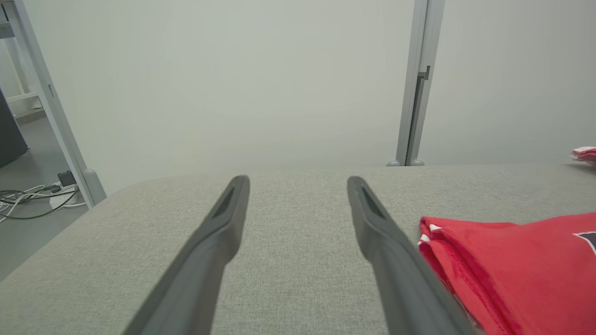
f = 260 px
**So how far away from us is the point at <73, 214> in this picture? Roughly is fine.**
1057 millimeters

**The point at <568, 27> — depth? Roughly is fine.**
565 millimeters

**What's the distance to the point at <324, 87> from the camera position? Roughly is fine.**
679 millimeters

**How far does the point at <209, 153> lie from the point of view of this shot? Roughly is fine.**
795 millimeters

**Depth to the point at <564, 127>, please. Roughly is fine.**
676 millimeters

